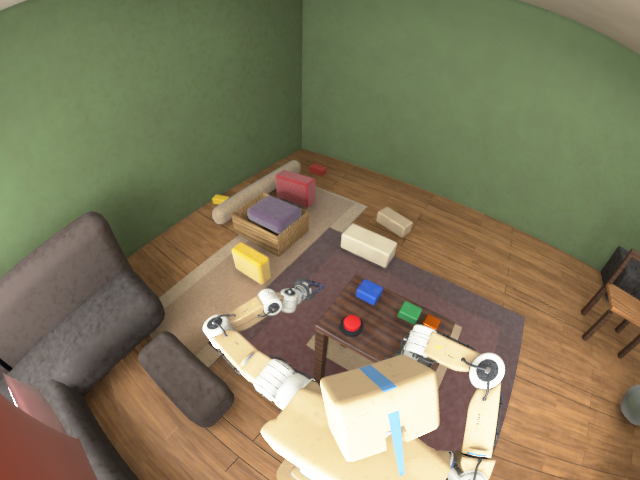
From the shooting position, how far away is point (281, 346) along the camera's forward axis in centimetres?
198.8

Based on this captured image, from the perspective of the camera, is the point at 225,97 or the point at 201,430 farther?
the point at 225,97

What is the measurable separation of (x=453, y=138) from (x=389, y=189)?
3.568ft

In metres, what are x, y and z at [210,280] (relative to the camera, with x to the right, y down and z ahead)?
(-0.980, 0.363, 2.430)

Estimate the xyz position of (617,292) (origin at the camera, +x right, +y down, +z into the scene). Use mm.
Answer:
(2929, 517, 1702)

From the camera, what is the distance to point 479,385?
542mm

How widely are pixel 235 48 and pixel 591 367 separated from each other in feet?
16.333

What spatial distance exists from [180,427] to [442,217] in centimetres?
338.5

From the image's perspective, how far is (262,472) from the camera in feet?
4.335

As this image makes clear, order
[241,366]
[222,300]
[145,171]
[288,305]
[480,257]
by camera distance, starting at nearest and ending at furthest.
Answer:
[241,366] → [288,305] → [222,300] → [145,171] → [480,257]

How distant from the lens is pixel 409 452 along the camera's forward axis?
47.5cm

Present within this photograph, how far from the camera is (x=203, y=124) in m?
2.814

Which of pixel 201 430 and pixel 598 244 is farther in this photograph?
pixel 598 244

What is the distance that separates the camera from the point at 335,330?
4.198 feet

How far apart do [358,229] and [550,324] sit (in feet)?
7.190

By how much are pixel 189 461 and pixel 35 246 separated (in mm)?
2161

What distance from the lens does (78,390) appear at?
4.283 feet

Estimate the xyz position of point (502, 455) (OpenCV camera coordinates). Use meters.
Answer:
(1.260, 1.488, 1.300)

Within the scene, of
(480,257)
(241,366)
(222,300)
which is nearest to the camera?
(241,366)

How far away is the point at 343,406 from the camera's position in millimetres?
375

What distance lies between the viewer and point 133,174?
2.340m

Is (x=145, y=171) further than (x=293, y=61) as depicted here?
No

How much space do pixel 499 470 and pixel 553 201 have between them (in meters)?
2.989
